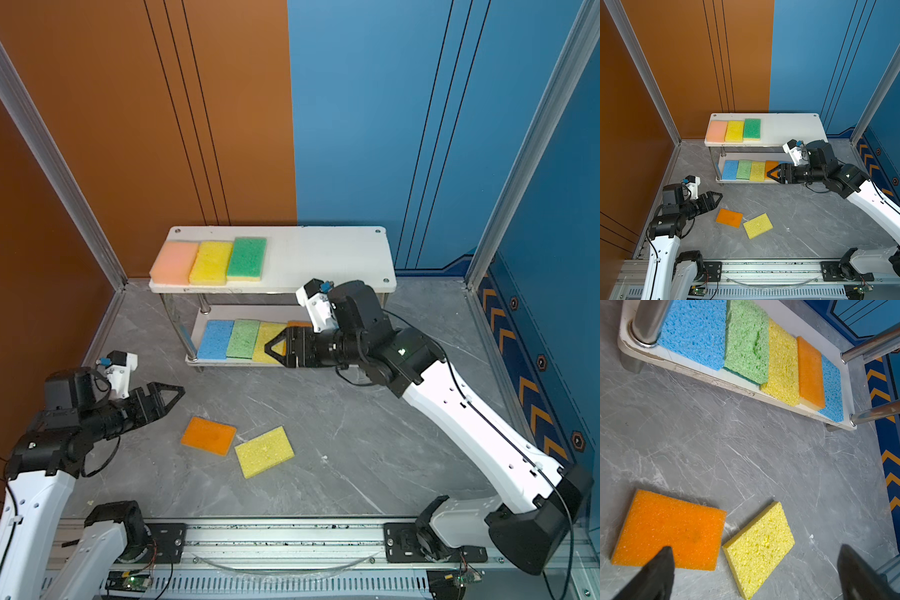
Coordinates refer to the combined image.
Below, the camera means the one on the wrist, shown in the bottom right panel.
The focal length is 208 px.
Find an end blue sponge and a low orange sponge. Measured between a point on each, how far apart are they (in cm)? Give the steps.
End blue sponge: at (833, 391), depth ≈ 43.3 cm
Low orange sponge: at (811, 374), depth ≈ 38.0 cm
Difference across the image ≈ 6.3 cm
Depth difference = 43.3 - 38.0 = 5.3 cm
Straight-line distance = sqrt(difference across the image^2 + depth difference^2) = sqrt(6.3^2 + 5.3^2) = 8.2 cm
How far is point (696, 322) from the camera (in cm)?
24.4
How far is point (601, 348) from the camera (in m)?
0.245
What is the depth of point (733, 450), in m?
0.337
